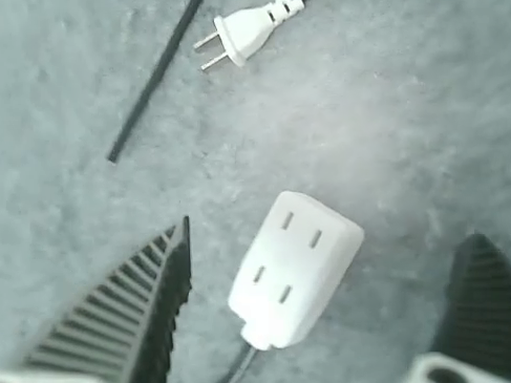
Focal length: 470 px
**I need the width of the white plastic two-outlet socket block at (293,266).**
The white plastic two-outlet socket block at (293,266): about 3.4 centimeters.

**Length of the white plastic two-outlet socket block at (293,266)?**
Probably 5.6 centimeters.

